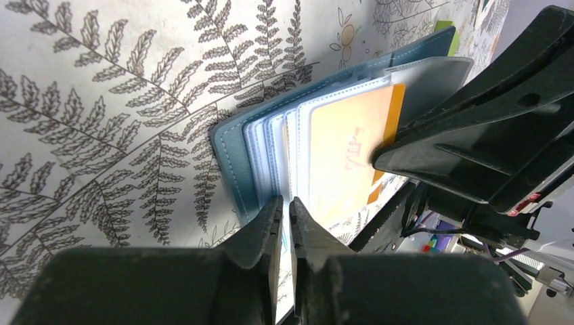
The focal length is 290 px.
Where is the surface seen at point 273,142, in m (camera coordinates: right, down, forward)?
(-0.007, -0.010, 0.124)

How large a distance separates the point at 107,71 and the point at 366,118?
0.369 ft

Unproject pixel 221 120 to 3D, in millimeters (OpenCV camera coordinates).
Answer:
(-26, -17, 113)

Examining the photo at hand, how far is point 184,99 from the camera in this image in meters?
0.10

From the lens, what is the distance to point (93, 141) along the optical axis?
0.08 meters

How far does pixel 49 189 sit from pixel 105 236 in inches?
0.94

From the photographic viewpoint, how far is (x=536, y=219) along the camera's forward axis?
37.7 cm

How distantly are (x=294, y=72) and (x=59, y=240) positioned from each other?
0.357 ft

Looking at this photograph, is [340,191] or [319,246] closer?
[319,246]

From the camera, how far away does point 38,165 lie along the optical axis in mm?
73

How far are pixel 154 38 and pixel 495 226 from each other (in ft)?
1.53

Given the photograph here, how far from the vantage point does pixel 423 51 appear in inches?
6.51

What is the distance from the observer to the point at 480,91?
15.6cm

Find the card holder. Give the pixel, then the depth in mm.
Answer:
[233,145], 117 mm

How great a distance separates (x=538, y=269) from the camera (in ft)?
2.89

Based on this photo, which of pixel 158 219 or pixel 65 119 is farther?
pixel 158 219

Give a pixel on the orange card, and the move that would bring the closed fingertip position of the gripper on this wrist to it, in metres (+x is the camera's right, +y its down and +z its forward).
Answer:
(342,152), offset (0.030, -0.026, 0.004)

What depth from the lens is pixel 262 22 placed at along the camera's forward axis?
112 millimetres

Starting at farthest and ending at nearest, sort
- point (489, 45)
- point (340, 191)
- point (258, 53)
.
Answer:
point (489, 45) > point (340, 191) > point (258, 53)
